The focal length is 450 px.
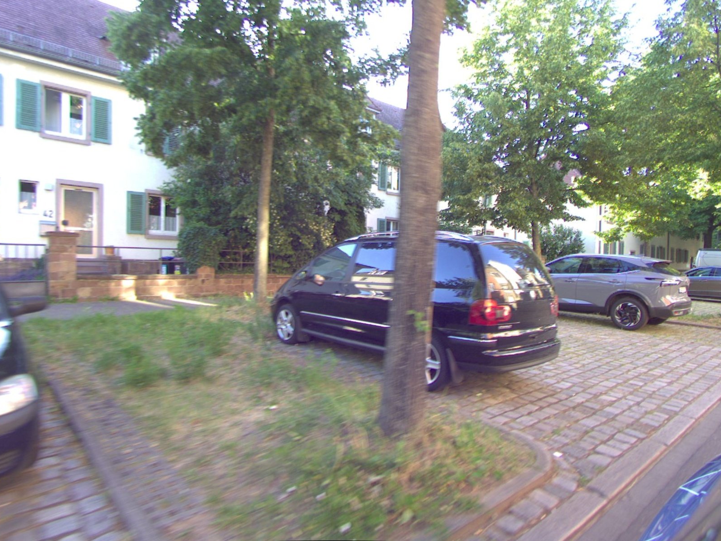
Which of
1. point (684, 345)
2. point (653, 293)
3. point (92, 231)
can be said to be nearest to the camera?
point (684, 345)

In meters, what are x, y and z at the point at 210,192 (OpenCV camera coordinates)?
(-5.23, -2.61, 15.26)

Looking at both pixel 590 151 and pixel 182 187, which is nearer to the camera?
pixel 182 187

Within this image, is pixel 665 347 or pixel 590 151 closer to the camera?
pixel 665 347

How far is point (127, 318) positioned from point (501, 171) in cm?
1405

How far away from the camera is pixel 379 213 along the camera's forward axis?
72.5 ft

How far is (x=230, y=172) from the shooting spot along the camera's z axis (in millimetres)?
12928

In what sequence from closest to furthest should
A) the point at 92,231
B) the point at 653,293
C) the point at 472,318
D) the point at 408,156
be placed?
the point at 408,156 < the point at 472,318 < the point at 653,293 < the point at 92,231

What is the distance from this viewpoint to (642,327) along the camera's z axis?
10.1m

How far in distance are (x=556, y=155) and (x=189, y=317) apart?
12.4 m

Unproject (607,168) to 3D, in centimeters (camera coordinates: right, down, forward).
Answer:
(938, -374, 1760)

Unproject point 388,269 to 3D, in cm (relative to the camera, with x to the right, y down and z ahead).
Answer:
(35, -2, 575)

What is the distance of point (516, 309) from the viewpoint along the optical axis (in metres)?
4.88

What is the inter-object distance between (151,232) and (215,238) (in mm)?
4448

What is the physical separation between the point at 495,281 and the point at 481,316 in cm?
40

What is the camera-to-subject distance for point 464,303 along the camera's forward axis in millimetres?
4669

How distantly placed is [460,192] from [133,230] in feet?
39.0

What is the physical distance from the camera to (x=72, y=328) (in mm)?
6080

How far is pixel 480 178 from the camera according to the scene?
1505cm

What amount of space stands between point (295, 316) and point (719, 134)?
10.0 metres

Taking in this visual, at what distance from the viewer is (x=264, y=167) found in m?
9.00

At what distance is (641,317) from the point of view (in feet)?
32.8

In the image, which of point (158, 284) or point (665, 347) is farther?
point (158, 284)
